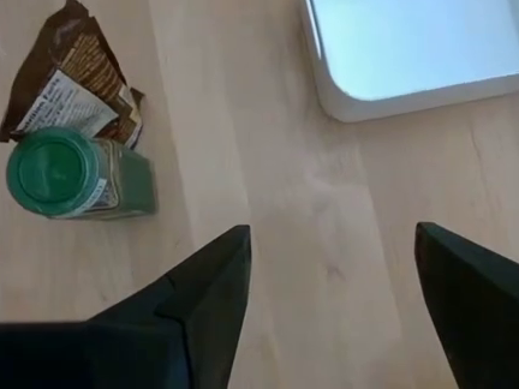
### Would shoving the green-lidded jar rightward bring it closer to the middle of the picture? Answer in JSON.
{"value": "yes"}

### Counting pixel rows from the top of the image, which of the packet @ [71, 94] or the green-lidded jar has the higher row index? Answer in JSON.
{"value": "the green-lidded jar"}

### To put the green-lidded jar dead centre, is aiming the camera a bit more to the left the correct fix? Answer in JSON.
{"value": "yes"}

